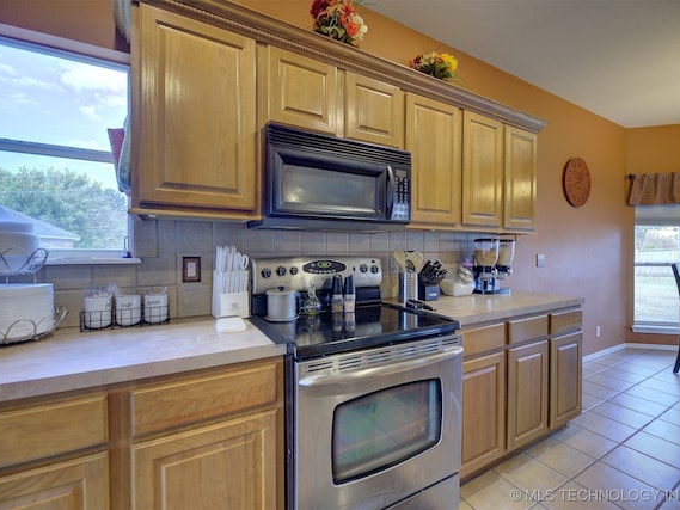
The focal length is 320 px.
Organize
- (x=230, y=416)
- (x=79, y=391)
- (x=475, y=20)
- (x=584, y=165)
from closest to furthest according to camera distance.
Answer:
(x=79, y=391)
(x=230, y=416)
(x=475, y=20)
(x=584, y=165)

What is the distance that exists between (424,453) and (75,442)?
3.93ft

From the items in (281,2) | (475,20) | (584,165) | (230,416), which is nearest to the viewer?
(230,416)

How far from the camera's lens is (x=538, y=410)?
1915 millimetres

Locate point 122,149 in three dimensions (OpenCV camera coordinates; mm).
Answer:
(-852, -413, 1282)

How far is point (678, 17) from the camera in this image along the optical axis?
6.86 feet

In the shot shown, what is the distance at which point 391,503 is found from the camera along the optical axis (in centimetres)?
126

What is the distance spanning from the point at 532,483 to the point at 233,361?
69.4 inches

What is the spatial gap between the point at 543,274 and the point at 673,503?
6.04ft

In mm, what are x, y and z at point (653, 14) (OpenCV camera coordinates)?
(2060, -1579, 2071)

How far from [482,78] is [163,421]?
3.10m

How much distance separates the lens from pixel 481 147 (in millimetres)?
2130

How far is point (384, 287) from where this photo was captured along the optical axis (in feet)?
6.87

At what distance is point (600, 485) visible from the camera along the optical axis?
1.68 metres

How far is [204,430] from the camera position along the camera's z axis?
1.02 m

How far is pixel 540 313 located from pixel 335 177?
1.49 metres

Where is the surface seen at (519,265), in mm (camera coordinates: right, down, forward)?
(1598, 96, 2829)

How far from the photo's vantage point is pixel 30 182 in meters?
1.38

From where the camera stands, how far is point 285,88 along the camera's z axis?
145cm

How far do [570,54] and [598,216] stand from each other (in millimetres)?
1913

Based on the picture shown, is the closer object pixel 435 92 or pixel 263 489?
pixel 263 489

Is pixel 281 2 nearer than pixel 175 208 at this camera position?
No

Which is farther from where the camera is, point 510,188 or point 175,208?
point 510,188
